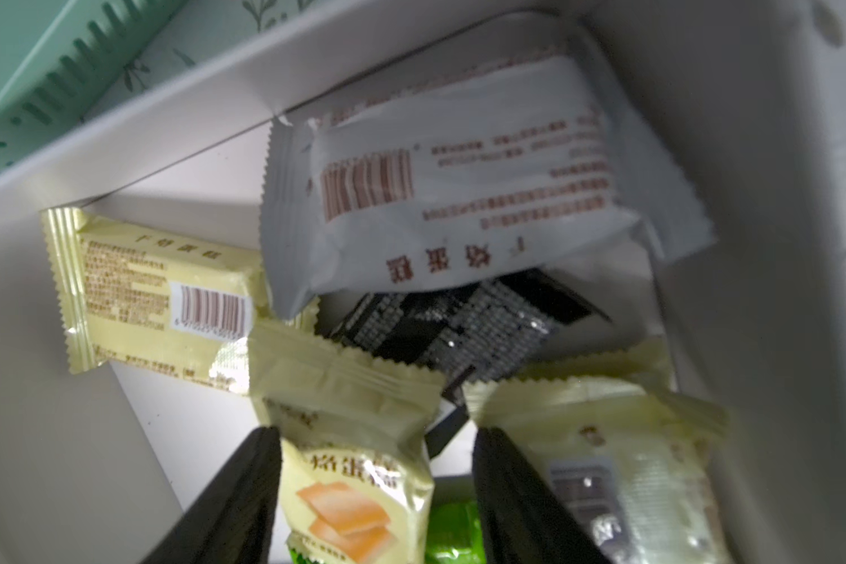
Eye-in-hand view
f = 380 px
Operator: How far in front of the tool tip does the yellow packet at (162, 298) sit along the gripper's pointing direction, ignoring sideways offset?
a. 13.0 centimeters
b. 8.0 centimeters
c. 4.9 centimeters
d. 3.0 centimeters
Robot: d
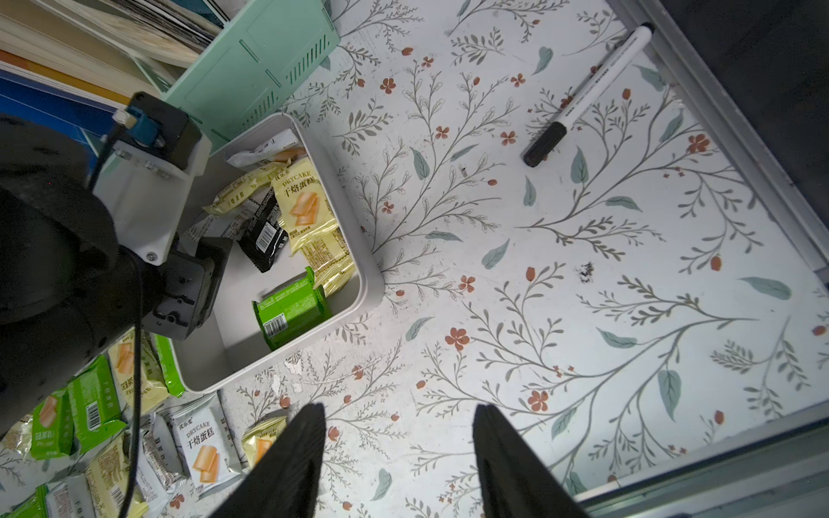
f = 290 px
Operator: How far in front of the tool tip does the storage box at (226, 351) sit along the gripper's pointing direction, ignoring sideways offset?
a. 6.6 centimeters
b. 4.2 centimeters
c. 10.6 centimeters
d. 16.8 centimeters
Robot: d
